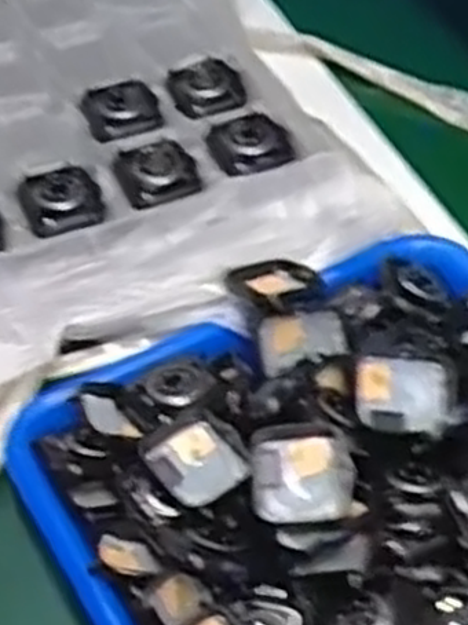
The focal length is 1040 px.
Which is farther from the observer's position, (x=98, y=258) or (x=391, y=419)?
(x=98, y=258)

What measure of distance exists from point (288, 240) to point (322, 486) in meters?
0.144

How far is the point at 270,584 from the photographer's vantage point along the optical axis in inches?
15.50

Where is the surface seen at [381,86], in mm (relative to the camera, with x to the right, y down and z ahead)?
(95, -145, 702)

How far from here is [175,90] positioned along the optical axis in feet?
1.871

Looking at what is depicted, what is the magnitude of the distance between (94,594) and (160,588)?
26 mm

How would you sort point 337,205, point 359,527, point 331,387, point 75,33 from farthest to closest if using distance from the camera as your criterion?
1. point 75,33
2. point 337,205
3. point 331,387
4. point 359,527

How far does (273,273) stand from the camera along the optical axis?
51.5 centimetres

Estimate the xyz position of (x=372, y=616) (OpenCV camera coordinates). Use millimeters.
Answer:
(51, 111, 376)

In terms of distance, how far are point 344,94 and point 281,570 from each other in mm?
407

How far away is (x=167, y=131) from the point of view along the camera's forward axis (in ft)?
1.775

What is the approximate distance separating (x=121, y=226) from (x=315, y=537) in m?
0.178

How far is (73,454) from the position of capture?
0.446 m

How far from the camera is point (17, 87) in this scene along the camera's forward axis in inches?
22.61

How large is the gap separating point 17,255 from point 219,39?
0.644 feet

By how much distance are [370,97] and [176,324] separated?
0.278 metres

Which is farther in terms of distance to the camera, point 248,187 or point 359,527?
point 248,187

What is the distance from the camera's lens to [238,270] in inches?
20.11

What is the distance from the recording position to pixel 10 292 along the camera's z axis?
1.545 ft

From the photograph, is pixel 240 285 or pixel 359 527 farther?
pixel 240 285

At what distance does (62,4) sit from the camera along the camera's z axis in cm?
62.8

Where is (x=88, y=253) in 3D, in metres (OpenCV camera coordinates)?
(-0.067, -0.027, 0.482)

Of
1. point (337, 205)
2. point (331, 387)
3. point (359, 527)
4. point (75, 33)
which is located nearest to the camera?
point (359, 527)
